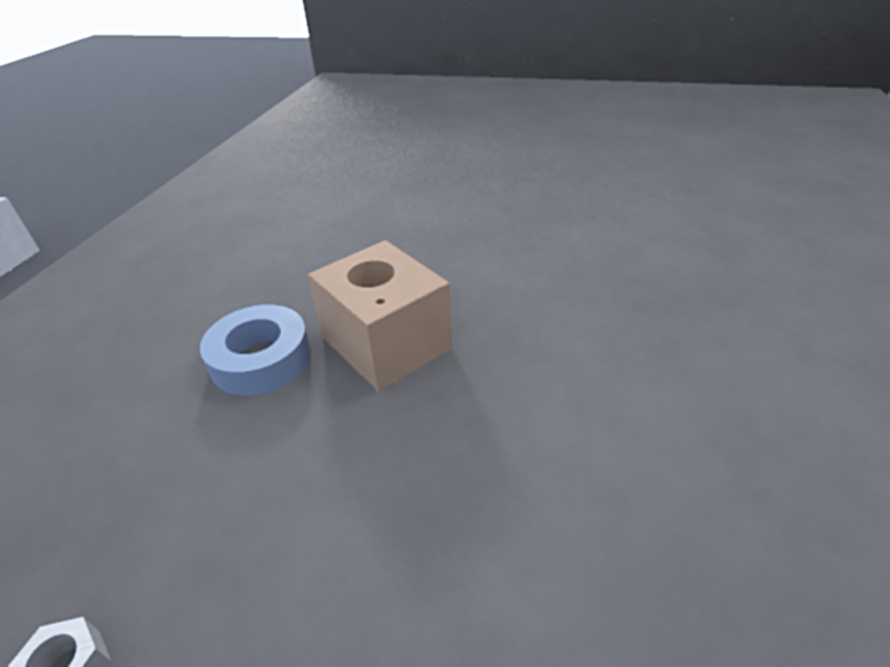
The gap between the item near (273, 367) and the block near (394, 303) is 0.4in.
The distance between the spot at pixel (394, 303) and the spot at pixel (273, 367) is 3.1in.
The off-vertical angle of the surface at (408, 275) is 90°.
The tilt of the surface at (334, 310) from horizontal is 90°.
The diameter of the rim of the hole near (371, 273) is 1.1in.
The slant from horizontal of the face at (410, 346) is 90°.
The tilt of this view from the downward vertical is 49°.
